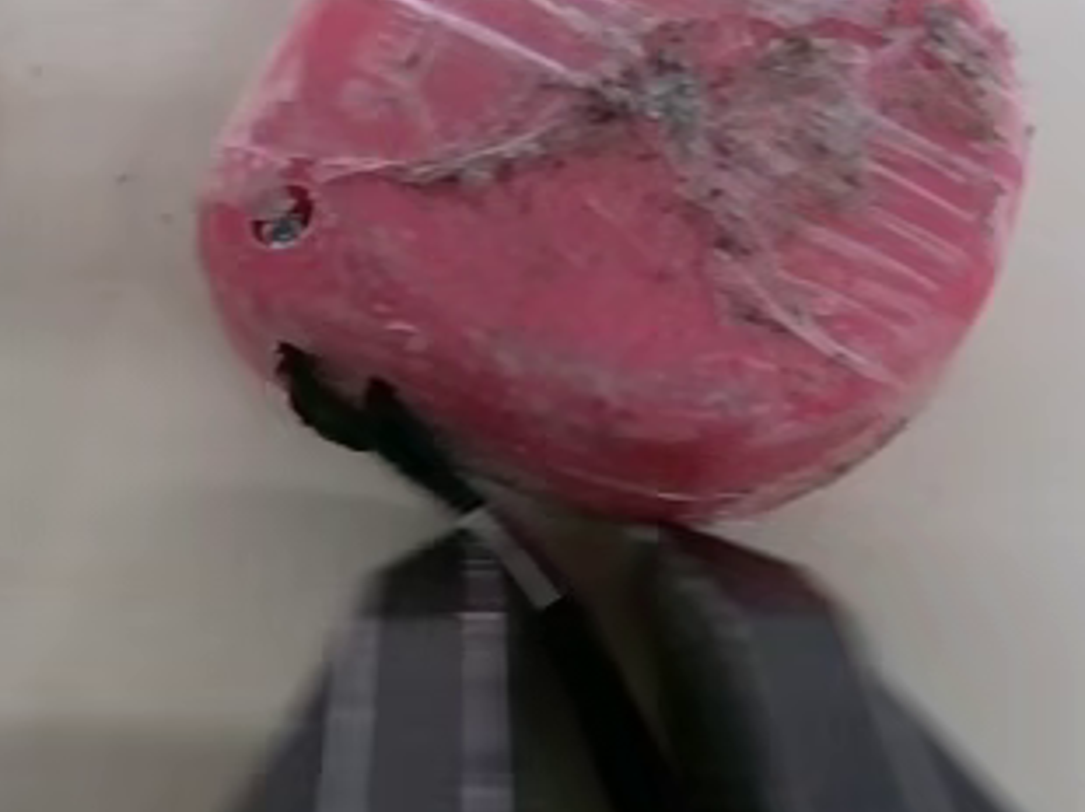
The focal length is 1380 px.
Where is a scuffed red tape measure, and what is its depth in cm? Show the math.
Location: (624, 152)
Edge pixels: (298, 16), (970, 321)
Span in the image = √((970 − 298)² + (321 − 16)²) = 738 px
Actual span ≈ 5.2 cm
Depth = focal length × actual span / span in the image = 1380 × 5.2 / 738 = 9.7 cm
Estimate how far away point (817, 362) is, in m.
0.091
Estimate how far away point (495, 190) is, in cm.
9.4
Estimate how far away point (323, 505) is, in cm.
10.3
